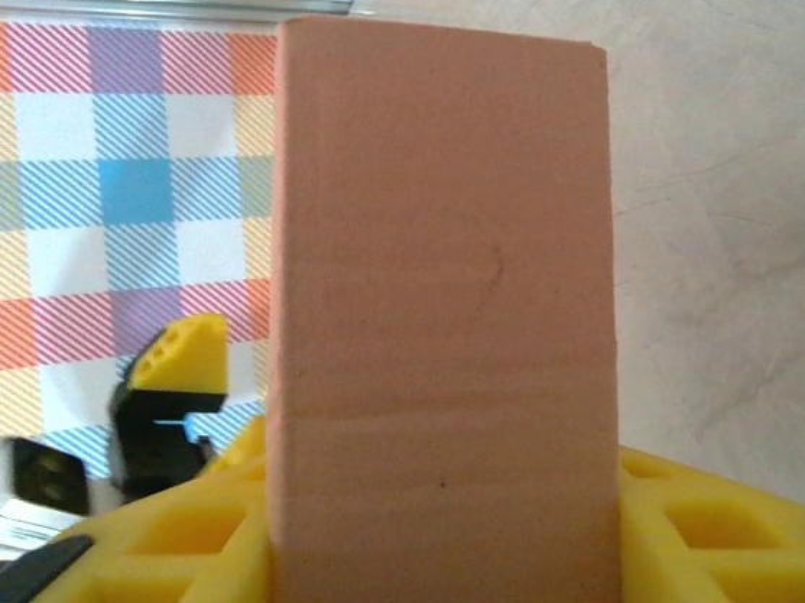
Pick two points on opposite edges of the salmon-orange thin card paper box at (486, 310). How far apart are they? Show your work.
Physical size ≈ 4.3 cm
Endpoints: (272, 310), (612, 310)
Size in pixels = 612 - 272 = 340 px
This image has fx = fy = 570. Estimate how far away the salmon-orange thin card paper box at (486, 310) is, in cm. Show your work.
Distance = focal length × physical size / size in pixels = 570 × 4.3 / 340 = 7.2 cm
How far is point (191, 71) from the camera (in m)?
0.782
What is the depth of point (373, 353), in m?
0.068
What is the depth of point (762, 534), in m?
0.063
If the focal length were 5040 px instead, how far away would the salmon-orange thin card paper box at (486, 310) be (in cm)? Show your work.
Distance = focal length × physical size / size in pixels = 5040 × 4.3 / 340 = 63.7 cm
